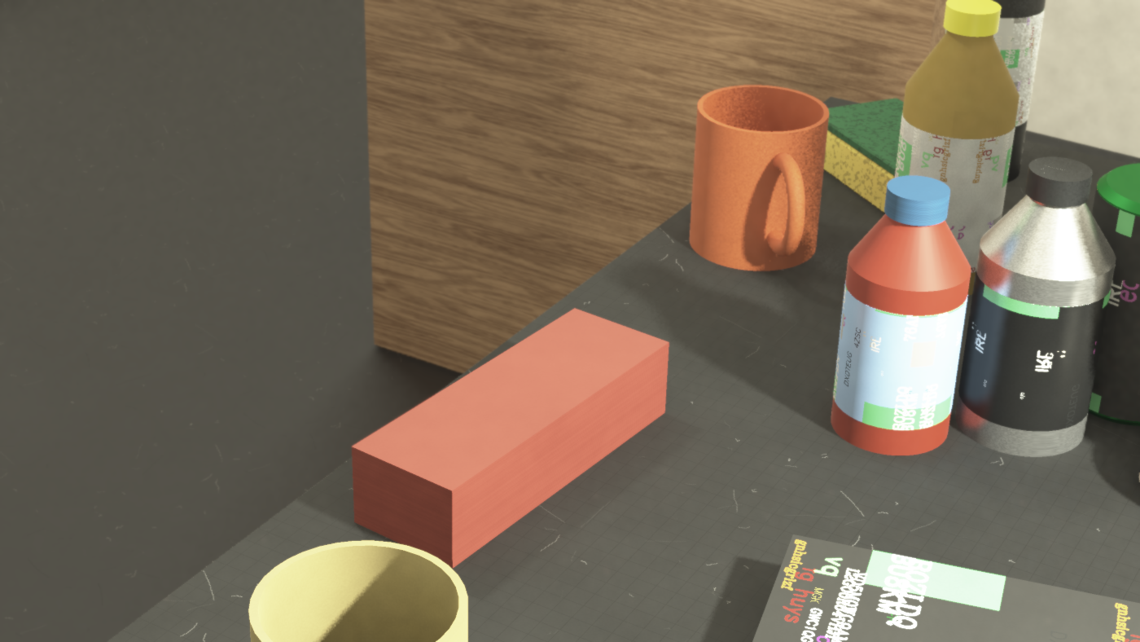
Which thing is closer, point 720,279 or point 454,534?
point 454,534

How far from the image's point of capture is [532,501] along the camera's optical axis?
2.848ft

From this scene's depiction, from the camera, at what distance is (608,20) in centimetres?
220.4

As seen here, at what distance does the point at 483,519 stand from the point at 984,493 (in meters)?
0.25

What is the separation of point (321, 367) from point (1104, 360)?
1742 millimetres

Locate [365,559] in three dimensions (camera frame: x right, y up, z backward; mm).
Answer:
(-72, -84, -650)

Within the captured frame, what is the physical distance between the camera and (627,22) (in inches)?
86.27

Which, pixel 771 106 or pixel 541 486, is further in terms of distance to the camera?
pixel 771 106

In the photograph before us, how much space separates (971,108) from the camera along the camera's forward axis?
3.349 feet

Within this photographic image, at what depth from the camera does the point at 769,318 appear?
3.430 feet

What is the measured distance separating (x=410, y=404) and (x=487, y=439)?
164.9 cm

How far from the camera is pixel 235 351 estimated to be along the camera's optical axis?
2.60 meters

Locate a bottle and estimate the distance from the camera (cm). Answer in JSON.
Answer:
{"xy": [962, 122], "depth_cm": 102.4}

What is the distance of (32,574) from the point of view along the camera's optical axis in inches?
83.72

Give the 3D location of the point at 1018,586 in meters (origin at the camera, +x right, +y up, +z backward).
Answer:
(0.190, -0.112, -0.783)

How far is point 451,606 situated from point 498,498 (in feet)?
0.68

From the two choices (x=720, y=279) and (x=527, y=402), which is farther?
(x=720, y=279)

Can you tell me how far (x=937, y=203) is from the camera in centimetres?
87.4
